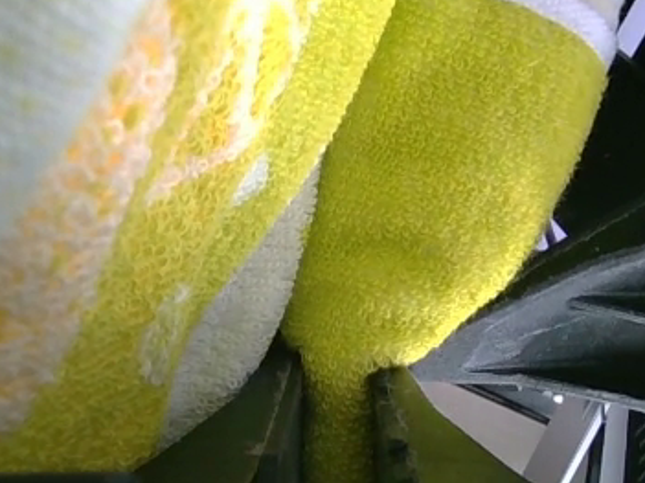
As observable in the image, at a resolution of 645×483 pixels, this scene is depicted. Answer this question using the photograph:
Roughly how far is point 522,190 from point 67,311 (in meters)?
0.08

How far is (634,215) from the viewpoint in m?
0.14

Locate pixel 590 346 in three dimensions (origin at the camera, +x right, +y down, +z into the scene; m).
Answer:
(0.060, 0.023, 0.156)

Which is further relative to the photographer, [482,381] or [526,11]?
[482,381]

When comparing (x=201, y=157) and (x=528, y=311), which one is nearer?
(x=201, y=157)

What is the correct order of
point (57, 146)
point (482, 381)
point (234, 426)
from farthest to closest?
point (482, 381) > point (234, 426) > point (57, 146)

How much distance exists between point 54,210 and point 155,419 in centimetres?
4.1

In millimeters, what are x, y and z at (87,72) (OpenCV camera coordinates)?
(-20, -15, 64)

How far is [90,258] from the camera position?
0.07 metres

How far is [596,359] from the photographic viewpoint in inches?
6.33

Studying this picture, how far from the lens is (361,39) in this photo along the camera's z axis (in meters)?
0.11

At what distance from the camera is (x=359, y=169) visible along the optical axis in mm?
126

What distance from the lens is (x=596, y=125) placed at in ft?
0.65

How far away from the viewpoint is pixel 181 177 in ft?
0.27

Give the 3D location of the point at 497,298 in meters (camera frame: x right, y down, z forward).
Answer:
(0.033, 0.011, 0.135)

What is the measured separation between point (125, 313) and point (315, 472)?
2.26 inches

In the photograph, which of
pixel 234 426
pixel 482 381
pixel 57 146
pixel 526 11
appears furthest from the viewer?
pixel 482 381

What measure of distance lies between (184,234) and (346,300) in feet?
0.14

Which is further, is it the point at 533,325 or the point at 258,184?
the point at 533,325

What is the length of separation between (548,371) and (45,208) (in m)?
0.12

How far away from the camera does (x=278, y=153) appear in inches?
3.97

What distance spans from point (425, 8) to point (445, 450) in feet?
0.24

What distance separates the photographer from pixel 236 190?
3.70 inches
